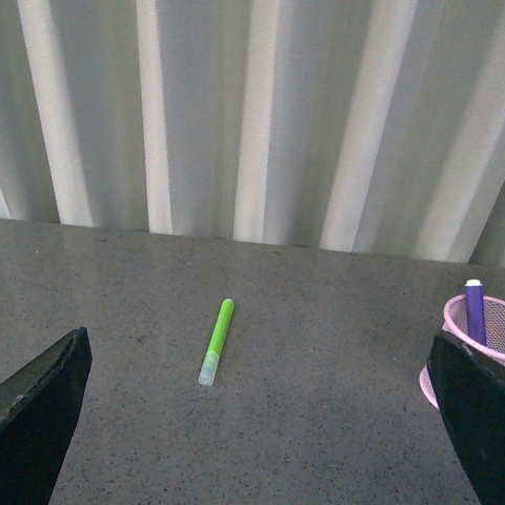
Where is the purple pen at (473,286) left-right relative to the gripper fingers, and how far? 0.24m to the right.
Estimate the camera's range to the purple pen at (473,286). 0.41m.
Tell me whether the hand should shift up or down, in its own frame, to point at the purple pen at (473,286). Down.
